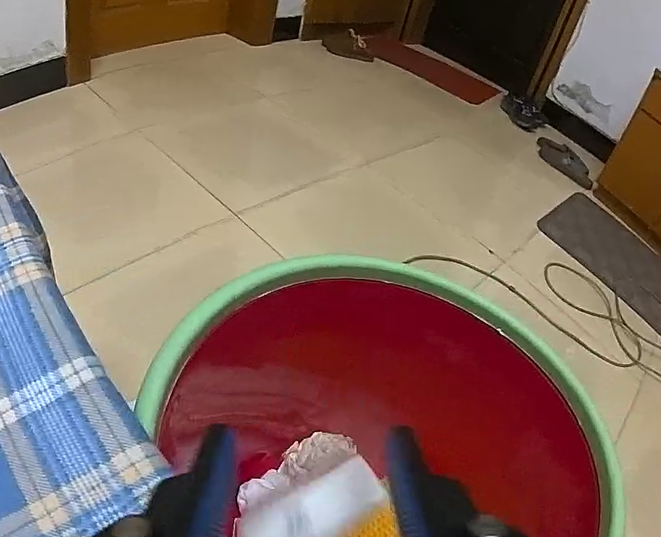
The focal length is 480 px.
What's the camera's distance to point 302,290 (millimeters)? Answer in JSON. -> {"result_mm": 270}
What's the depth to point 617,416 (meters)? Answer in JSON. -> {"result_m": 0.922}
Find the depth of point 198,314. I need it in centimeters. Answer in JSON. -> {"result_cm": 22.8}
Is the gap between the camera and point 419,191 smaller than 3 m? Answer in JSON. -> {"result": true}
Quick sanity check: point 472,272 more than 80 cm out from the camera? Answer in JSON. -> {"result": true}
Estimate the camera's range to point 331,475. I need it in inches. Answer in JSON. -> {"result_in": 14.8}
